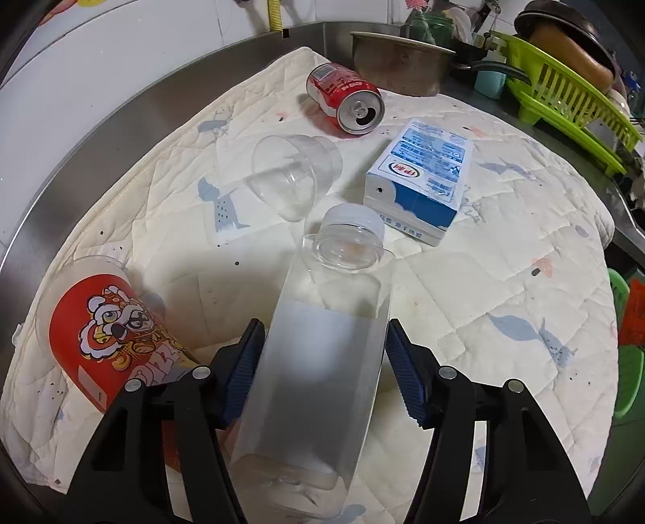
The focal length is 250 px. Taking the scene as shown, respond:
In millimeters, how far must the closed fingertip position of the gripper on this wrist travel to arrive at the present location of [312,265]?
35

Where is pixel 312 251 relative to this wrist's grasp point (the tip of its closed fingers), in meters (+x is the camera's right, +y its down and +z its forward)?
(-0.007, -0.040, 0.018)

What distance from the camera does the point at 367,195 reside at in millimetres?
166

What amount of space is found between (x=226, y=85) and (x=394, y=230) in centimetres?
25.5

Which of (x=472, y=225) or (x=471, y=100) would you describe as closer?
(x=472, y=225)

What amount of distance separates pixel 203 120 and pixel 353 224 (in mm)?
205

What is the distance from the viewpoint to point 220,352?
0.088 meters

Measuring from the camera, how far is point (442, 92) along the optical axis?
1.186 feet

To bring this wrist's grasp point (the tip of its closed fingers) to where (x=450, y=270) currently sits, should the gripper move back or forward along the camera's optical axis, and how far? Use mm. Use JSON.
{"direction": "forward", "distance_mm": 29}

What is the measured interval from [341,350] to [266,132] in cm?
25.8

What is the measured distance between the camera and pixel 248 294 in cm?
15.7

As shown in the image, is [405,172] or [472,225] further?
[472,225]

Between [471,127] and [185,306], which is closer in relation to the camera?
[185,306]

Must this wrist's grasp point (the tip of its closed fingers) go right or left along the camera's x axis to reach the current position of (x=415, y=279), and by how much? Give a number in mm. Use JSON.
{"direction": "right", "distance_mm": 60}

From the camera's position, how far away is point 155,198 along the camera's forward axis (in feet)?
0.614

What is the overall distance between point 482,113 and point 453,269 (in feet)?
1.134

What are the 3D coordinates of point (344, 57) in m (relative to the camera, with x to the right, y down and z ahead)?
(0.044, -0.456, 0.420)

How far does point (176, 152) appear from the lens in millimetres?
194

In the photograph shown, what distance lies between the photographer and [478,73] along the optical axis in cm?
35.8

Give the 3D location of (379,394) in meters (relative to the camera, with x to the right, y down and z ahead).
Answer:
(0.031, 0.075, 0.123)

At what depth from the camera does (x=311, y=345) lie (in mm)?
108

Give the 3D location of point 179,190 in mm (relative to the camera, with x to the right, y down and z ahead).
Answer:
(-141, -68, 206)

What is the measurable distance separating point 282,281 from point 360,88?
199 mm

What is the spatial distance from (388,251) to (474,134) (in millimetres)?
252

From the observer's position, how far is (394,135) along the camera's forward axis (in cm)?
24.9

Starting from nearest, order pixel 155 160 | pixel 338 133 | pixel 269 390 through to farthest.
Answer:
pixel 269 390 < pixel 155 160 < pixel 338 133

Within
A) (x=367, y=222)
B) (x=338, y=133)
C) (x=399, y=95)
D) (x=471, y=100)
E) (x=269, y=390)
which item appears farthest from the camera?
(x=471, y=100)
